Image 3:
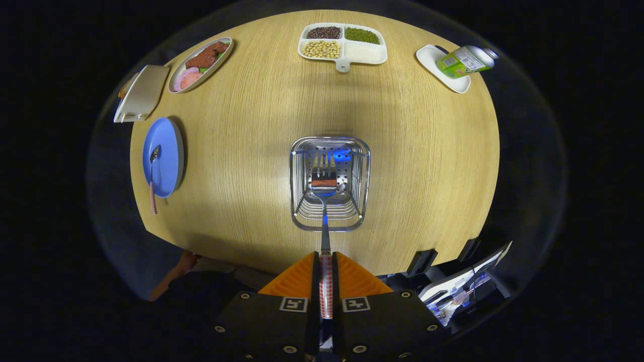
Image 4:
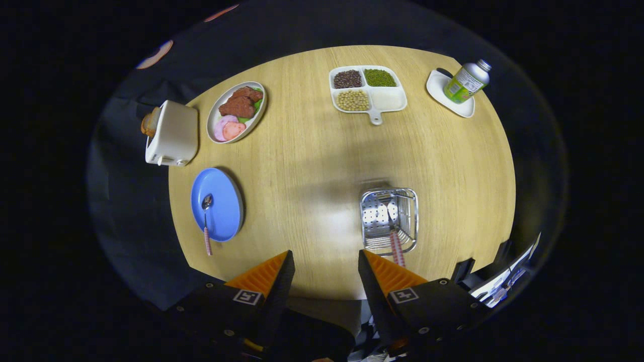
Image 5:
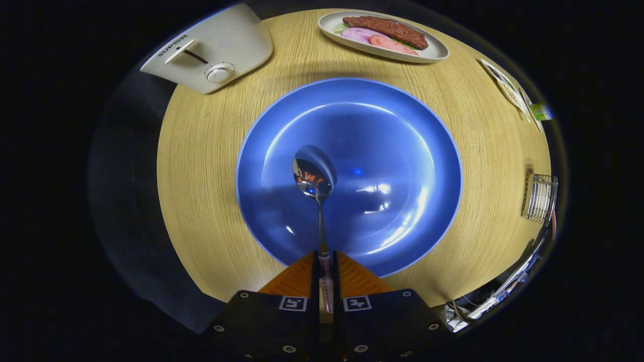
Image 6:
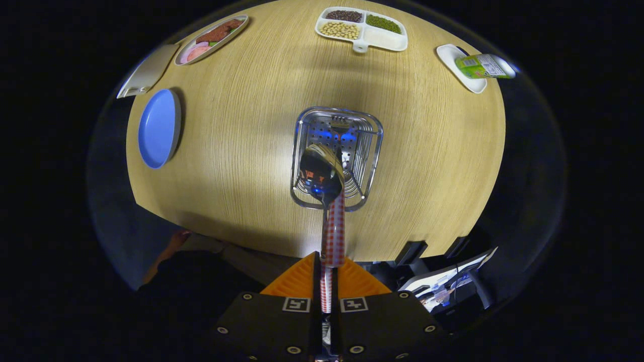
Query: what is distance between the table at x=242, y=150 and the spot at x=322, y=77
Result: About 18.0 cm.
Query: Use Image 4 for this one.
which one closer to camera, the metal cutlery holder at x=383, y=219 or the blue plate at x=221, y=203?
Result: The metal cutlery holder, by the look of it.
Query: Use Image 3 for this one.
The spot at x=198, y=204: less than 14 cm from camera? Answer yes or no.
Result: No
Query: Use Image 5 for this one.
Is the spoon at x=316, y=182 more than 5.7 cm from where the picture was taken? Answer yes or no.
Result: Yes
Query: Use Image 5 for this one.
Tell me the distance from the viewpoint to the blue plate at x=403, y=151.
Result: 14.4 cm from the camera.
